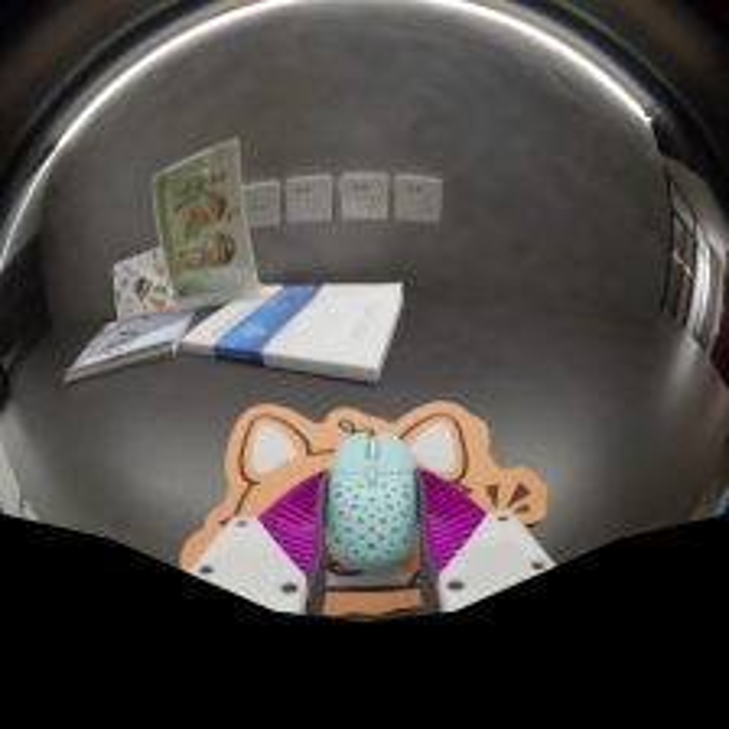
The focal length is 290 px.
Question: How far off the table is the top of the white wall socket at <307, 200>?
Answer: 22.8 cm

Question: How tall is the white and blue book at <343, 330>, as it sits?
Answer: 3.3 cm

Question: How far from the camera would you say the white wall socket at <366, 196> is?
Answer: 46.8 cm

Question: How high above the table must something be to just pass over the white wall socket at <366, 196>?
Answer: 23.0 cm

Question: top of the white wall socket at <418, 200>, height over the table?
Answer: 22.6 cm

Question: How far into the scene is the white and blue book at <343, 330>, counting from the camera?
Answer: 37.2 cm

